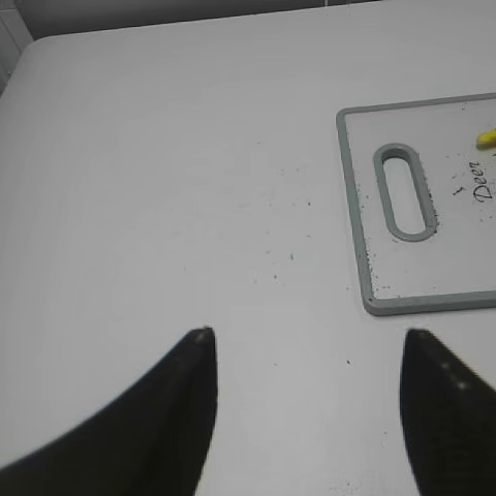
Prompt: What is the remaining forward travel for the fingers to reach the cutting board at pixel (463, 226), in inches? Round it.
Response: I'd say 11 in.

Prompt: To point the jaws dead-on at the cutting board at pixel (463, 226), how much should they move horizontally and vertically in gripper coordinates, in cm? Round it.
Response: To line the gripper up with the cutting board at pixel (463, 226) in its own frame, it should move 13 cm right and 6 cm down.

